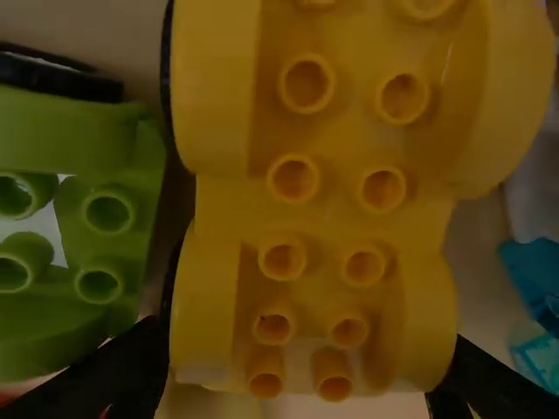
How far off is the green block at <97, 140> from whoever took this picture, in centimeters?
5.7 centimeters
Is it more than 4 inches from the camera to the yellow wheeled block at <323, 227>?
nope
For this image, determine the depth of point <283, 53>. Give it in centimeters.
5.3 centimeters
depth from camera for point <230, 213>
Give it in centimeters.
6.3 centimeters
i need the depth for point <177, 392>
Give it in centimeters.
9.6 centimeters
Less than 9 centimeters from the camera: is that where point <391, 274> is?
yep
